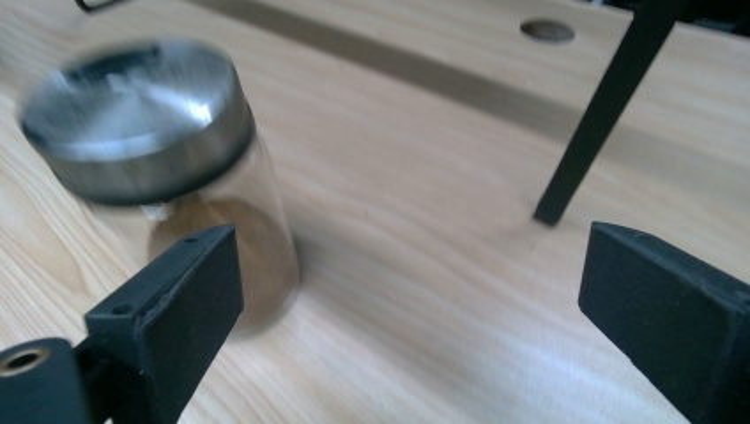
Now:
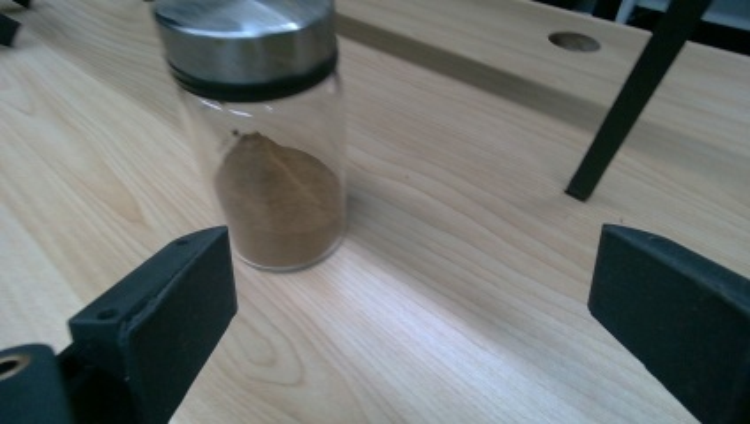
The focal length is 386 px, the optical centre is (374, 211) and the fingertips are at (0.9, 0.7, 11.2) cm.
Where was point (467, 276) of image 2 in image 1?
[427, 328]
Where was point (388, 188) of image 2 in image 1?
[344, 227]
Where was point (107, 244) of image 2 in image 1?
[45, 320]
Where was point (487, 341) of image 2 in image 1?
[446, 406]
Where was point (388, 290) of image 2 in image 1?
[344, 352]
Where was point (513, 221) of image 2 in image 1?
[477, 258]
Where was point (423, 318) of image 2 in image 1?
[380, 383]
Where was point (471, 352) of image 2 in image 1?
[428, 419]
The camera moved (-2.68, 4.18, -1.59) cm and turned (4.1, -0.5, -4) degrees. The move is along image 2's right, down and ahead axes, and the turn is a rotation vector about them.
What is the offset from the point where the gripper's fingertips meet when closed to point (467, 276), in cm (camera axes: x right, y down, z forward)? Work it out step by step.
Match in image 1: (427, 328)
Lens distortion: small
Corrected for the turn = (427, 328) rotated by (-4.1, 0.5, 4) degrees = (422, 363)
Parallax in y = 363 - 276 = 87 px
Pixels from centre = 363 - 211 = 152 px
Depth = (focal length * move down - pixels from centre * move ahead) / parallax = (386 * 4.18 - 152 * (-1.59)) / 87 = (1613.48 - (-241.68)) / 87 = 1855.16 / 87 = 21.3 cm
Right of the camera = (x - centre x) * depth / focal length = (467 - 374) * 21.3 / 386 = 5.1 cm
Down from the camera = (y - centre y) * depth / focal length = (276 - 211) * 21.3 / 386 = 3.6 cm
From the fingertips = (right, down, depth) - fingertips = (5.1, 3.6, 21.3) - (0.9, 0.7, 11.2) = (4.2, 2.9, 10.1) cm
Between the fingers? no
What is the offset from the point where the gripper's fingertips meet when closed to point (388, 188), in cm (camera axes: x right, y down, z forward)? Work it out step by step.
Match in image 1: (344, 227)
Lens distortion: small
Corrected for the turn = (344, 227) rotated by (-4.1, 0.5, 4) degrees = (345, 253)
Parallax in y = 253 - 188 = 65 px
Pixels from centre = 253 - 211 = 42 px
Depth = (focal length * move down - pixels from centre * move ahead) / parallax = (386 * 4.18 - 42 * (-1.59)) / 65 = (1613.48 - (-66.78)) / 65 = 1680.26 / 65 = 25.9 cm
Right of the camera = (x - centre x) * depth / focal length = (388 - 374) * 25.9 / 386 = 0.9 cm
Down from the camera = (y - centre y) * depth / focal length = (188 - 211) * 25.9 / 386 = -1.5 cm
From the fingertips = (right, down, depth) - fingertips = (0.9, -1.5, 25.9) - (0.9, 0.7, 11.2) = (0.0, -2.2, 14.7) cm
Between the fingers? no
